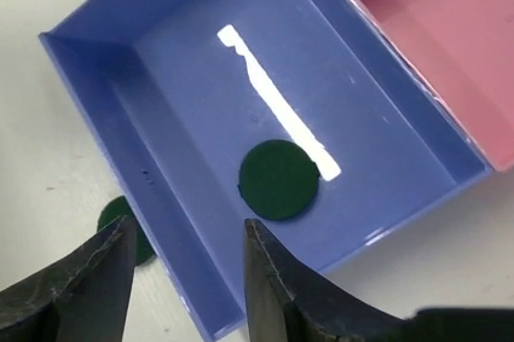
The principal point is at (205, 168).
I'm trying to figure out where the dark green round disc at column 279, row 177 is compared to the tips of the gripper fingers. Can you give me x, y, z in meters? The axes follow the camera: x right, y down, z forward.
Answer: 0.055, -0.013, 0.164
